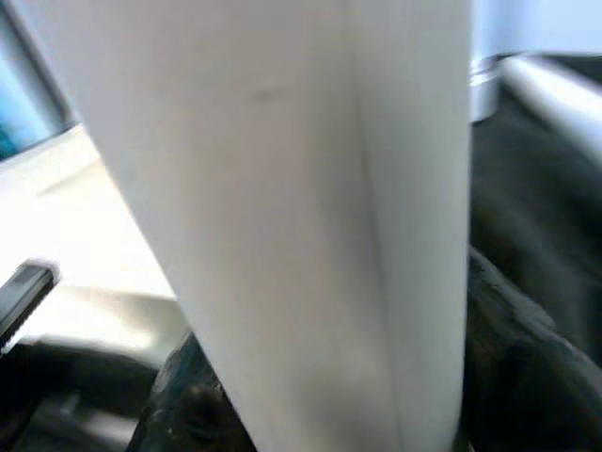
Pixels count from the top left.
<question>Range to the point at column 371, row 363? Give it in cm. Number only.</question>
<answer>5.4</answer>
<question>Range to the point at column 417, row 104? Give it in cm. Number only.</question>
<answer>5.0</answer>
<question>Range to the point at column 141, row 109? Give it in cm. Number only.</question>
<answer>4.9</answer>
<question>Range to the point at column 115, row 44? Give it in cm. Number only.</question>
<answer>4.5</answer>
<question>Range to the point at column 290, row 356? Give it in cm. Number only.</question>
<answer>5.5</answer>
<question>Range to the point at column 403, row 73? Give it in cm. Number only.</question>
<answer>4.8</answer>
